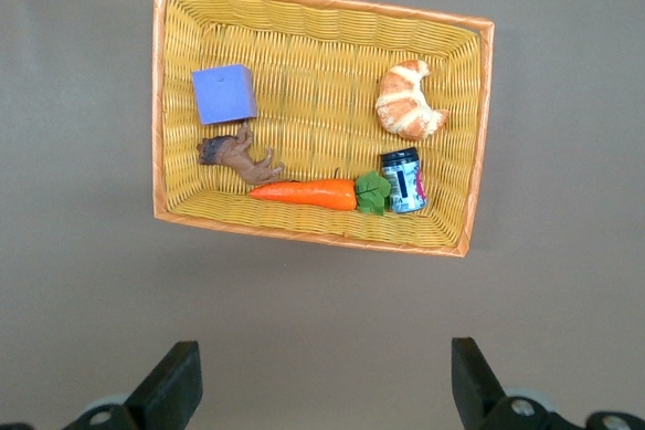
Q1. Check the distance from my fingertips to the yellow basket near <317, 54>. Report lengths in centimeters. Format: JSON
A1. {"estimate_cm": 44.7}

